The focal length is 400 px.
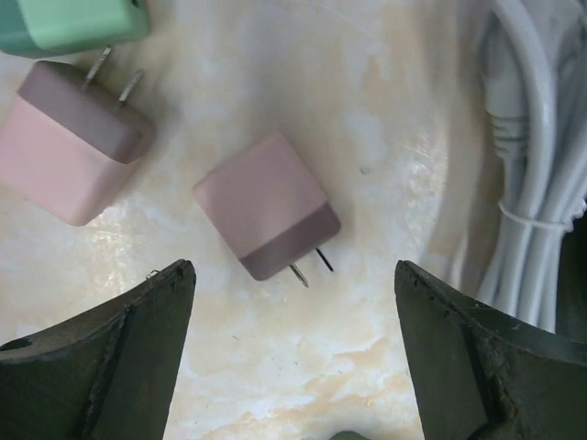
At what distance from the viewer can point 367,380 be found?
0.663 ft

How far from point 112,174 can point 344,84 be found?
9.5 cm

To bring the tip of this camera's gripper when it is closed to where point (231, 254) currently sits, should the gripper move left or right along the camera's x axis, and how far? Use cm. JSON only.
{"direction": "left", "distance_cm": 2.8}

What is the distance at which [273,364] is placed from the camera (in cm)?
19.6

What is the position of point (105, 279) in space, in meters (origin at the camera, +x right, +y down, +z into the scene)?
(-0.085, 0.027, 0.178)

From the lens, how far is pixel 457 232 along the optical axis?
0.594 ft

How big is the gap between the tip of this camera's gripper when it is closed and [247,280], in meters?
0.04

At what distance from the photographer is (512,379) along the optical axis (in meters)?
0.07

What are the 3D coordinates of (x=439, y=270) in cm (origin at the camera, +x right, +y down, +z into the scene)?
(6.9, 2.4, 18.6)

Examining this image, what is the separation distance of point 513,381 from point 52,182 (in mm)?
147

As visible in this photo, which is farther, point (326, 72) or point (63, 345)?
point (326, 72)

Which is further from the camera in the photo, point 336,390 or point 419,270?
point 336,390

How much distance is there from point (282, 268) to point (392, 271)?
0.06m

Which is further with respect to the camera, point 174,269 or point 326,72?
point 326,72

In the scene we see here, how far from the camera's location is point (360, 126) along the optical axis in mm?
164

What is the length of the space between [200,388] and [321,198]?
0.12m

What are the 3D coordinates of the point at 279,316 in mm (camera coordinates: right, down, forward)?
(-7, 46, 188)

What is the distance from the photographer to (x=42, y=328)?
0.18m

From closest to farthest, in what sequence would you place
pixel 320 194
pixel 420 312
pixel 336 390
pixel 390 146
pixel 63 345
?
1. pixel 63 345
2. pixel 420 312
3. pixel 320 194
4. pixel 390 146
5. pixel 336 390

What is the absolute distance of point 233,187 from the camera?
14.2 centimetres

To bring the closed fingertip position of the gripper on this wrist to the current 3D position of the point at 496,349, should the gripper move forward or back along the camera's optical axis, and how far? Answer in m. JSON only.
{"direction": "back", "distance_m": 0.074}

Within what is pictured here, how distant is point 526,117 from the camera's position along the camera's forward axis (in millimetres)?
135

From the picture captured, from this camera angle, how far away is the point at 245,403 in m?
0.20

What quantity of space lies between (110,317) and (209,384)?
12.2 cm

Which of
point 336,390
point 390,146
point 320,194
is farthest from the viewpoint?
point 336,390

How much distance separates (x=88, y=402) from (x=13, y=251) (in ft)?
0.43

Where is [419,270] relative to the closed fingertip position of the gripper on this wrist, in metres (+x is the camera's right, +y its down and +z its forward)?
(0.042, -0.002, -0.016)
